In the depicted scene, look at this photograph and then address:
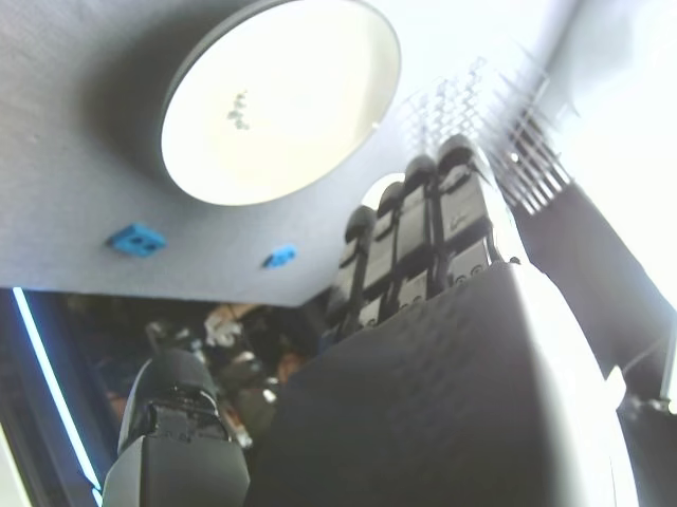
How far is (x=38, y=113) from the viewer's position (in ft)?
0.574

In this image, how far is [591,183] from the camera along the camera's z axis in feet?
1.960

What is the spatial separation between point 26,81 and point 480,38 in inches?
14.93

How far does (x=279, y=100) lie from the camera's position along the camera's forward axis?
26.9 centimetres

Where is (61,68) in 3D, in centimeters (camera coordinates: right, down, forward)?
(-14.6, -9.8, 16.4)

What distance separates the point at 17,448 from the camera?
0.393m

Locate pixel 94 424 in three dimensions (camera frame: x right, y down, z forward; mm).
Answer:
(-379, 219, 486)

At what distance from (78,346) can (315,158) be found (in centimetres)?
50.4

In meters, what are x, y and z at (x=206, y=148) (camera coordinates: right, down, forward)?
(-0.111, -0.087, 0.249)

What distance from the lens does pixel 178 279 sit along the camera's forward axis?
1.403 ft

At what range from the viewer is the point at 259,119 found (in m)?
0.273

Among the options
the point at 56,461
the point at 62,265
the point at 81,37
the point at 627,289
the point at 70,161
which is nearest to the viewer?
the point at 81,37

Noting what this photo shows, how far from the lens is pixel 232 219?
0.378 meters

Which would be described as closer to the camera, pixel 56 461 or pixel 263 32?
pixel 263 32

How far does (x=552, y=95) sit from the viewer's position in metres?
0.563

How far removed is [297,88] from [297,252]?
34.5 cm

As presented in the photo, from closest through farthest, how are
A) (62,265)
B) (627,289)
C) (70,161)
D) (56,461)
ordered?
(70,161) → (62,265) → (56,461) → (627,289)

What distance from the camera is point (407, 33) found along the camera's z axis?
11.37 inches

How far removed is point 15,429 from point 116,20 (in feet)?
1.620

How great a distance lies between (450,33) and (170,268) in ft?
1.239

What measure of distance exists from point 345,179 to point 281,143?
154mm

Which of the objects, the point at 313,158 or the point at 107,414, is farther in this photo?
the point at 107,414
